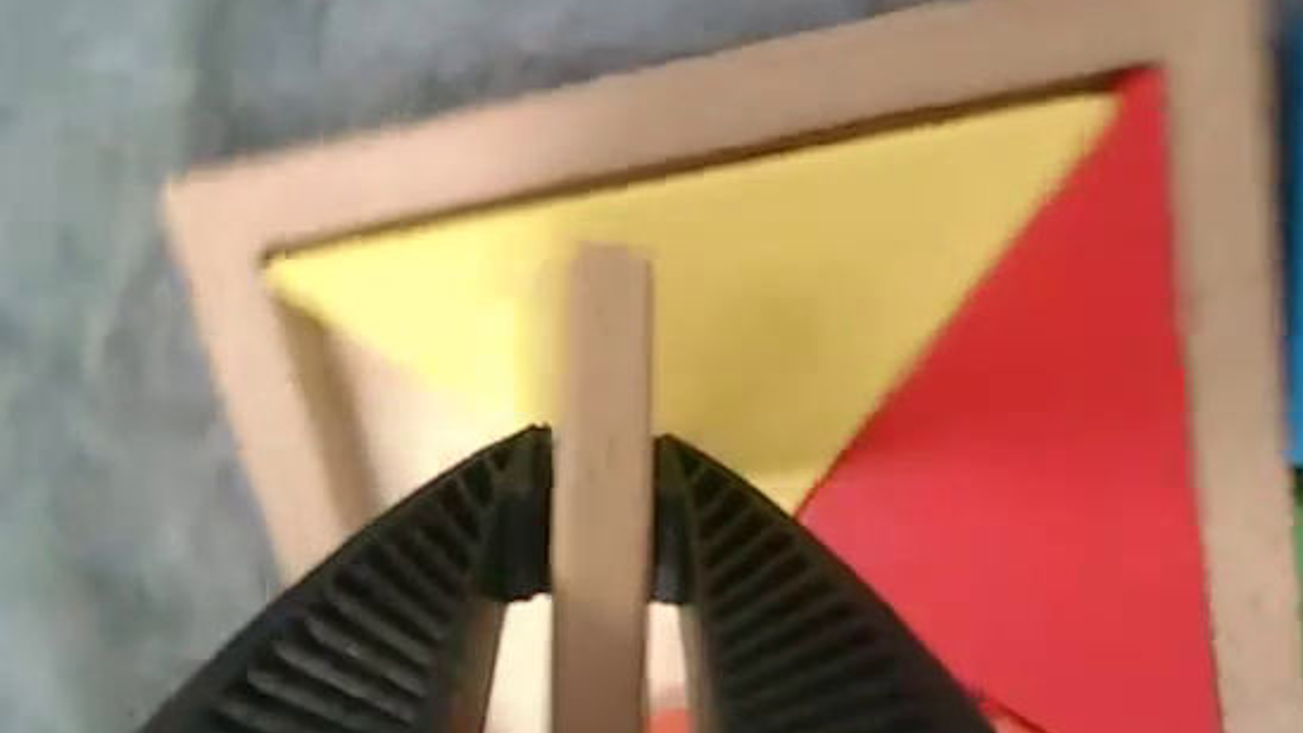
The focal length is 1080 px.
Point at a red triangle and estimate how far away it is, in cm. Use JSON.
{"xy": [1016, 505], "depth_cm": 12.8}
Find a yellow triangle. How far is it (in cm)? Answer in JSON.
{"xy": [809, 267], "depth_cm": 12.5}
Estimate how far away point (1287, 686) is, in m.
0.129
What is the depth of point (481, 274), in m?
0.133
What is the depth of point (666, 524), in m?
0.114
